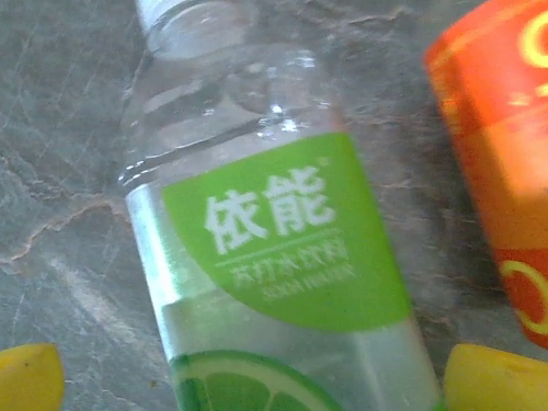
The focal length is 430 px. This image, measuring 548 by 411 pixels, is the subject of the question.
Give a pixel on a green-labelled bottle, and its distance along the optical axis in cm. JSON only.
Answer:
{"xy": [271, 273], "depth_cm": 8.4}

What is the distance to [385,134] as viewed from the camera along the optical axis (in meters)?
0.143

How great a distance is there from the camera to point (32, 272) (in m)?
0.152

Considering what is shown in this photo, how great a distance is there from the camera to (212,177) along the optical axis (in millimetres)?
90

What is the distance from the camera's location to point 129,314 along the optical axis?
0.478ft

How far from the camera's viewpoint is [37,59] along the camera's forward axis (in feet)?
0.533

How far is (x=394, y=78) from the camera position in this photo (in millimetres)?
144

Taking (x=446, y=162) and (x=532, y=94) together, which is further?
(x=446, y=162)

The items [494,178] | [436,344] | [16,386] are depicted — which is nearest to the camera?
[16,386]

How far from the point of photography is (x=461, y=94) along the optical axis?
10.0cm

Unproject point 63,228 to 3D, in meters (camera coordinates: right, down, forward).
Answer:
(-0.077, 0.008, 0.153)

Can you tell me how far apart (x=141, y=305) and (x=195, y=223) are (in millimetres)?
72

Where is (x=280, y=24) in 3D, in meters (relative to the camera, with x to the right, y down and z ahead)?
(0.002, -0.064, 0.151)

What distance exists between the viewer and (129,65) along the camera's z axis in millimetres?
157

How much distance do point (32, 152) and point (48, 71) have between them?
0.032 meters

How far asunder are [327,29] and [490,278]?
97 millimetres

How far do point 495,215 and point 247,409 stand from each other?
0.232 ft

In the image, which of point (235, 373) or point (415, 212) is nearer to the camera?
point (235, 373)
